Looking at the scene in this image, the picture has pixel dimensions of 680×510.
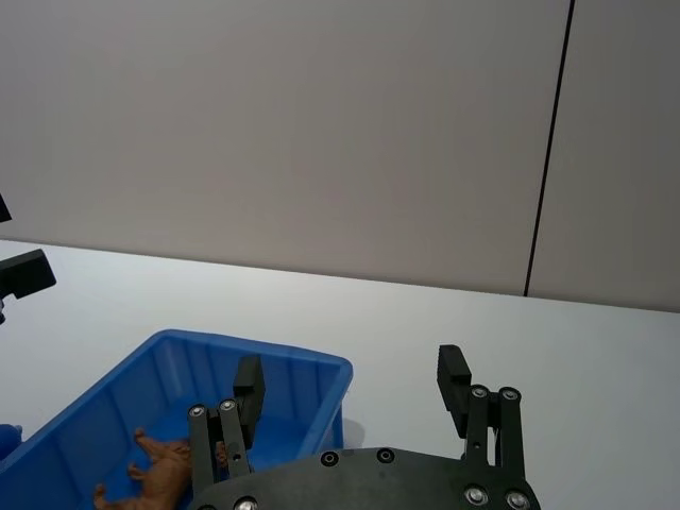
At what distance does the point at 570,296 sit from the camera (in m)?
0.52

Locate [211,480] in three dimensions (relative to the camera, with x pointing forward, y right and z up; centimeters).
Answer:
(11.4, -3.5, -6.2)

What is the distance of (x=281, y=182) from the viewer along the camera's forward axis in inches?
22.37

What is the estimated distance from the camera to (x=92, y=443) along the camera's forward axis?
291mm

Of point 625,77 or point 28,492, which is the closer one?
point 28,492

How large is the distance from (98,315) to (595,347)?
1.873ft

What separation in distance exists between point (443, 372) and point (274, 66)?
46.0cm

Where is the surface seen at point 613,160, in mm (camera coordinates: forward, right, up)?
(441, 293, 101)

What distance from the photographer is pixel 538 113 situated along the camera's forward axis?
445 mm

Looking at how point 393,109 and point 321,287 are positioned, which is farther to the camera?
point 321,287

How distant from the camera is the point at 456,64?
45.0 cm

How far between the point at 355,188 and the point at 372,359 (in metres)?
0.23

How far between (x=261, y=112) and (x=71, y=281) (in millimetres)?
372

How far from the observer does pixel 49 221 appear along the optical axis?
72.4cm

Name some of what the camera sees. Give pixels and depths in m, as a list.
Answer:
- lion (160,478): 0.277 m

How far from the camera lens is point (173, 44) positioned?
528 millimetres

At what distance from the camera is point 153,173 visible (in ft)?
2.03

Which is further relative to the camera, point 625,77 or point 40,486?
point 625,77
